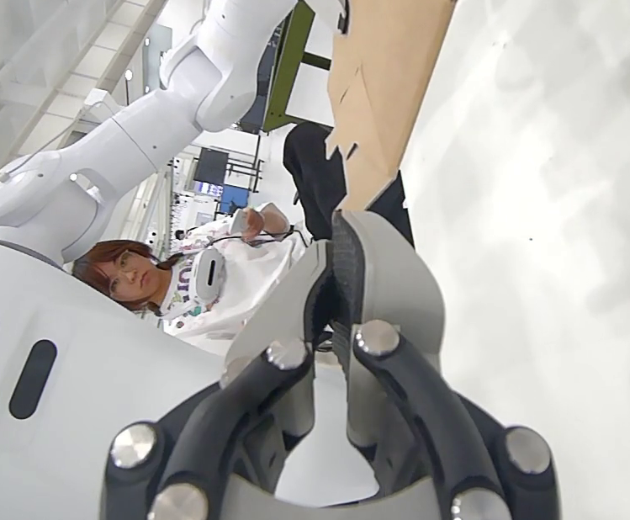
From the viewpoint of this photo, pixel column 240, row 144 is 5.63 m away.
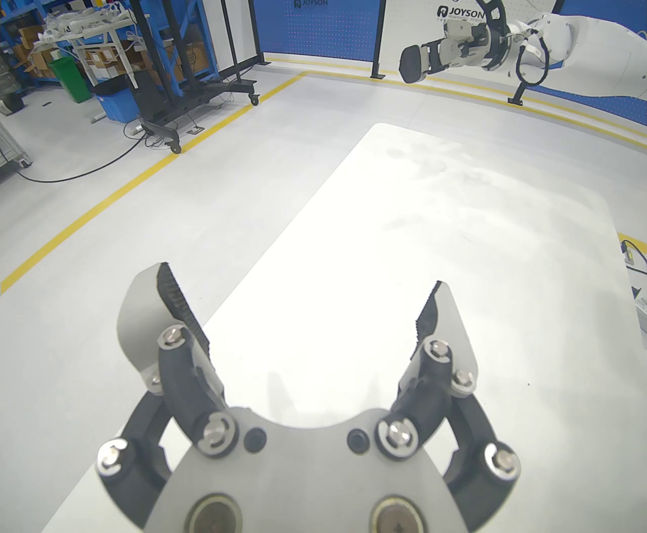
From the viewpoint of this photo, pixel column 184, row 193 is 1.51 m away.
